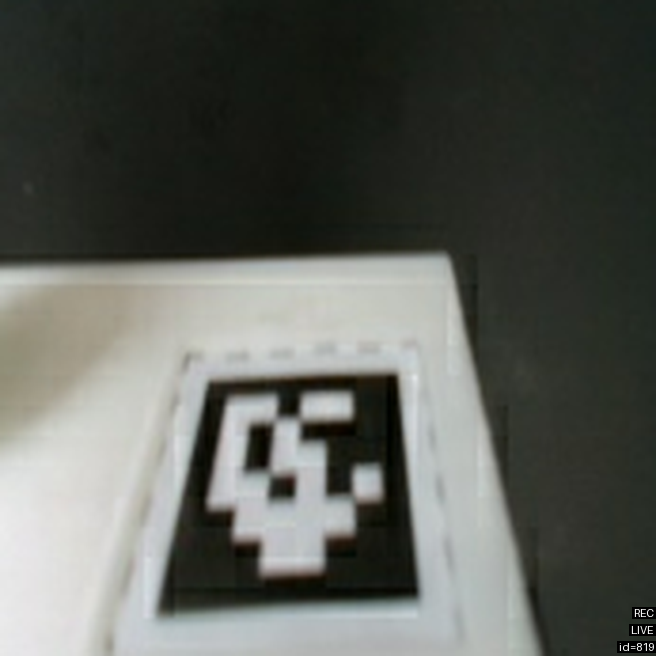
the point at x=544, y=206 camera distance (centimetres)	12
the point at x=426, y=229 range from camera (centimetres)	12
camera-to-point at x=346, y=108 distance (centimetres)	12
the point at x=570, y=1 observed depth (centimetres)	11
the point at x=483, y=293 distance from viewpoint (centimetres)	13
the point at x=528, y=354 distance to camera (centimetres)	13
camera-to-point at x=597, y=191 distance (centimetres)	12
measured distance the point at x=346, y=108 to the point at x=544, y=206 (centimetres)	4
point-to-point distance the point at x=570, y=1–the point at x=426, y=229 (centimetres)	4
